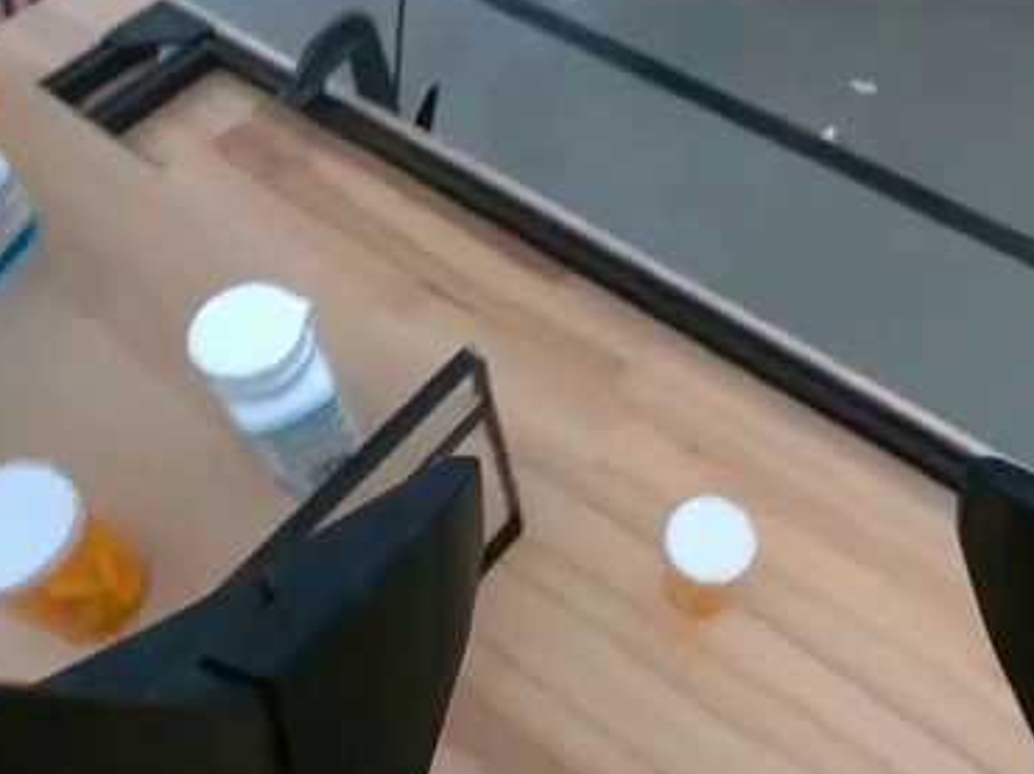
Query: For the round white cap @ (4,529) to reach the white bottle @ (252,345), which vertical direction in the image does it need to move?
Result: Up.
Query: For the round white cap @ (4,529) to end up at the white bottle @ (252,345), does it shift right or left?
Result: Right.
Query: Is the width of the white bottle @ (252,345) greater than 2 centimeters? (yes/no)
Result: Yes.
